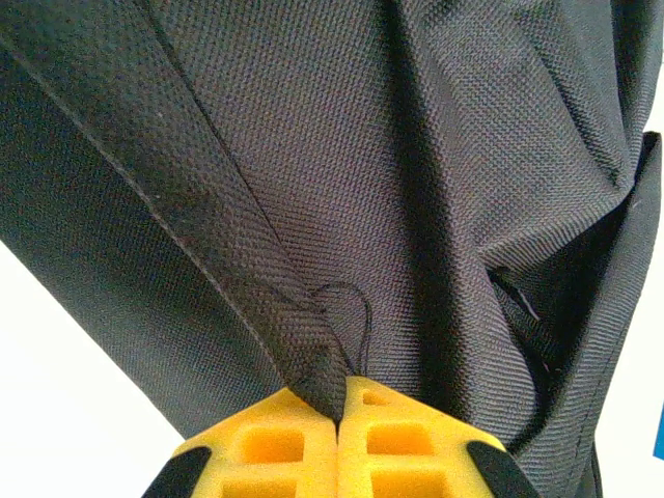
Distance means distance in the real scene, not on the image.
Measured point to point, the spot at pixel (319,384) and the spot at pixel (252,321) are 1.7 cm apart.
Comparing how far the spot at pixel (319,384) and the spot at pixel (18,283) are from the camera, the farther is the spot at pixel (18,283).
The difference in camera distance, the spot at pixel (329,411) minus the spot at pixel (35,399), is -8.4 cm.
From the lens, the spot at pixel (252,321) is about 7.6 cm away.
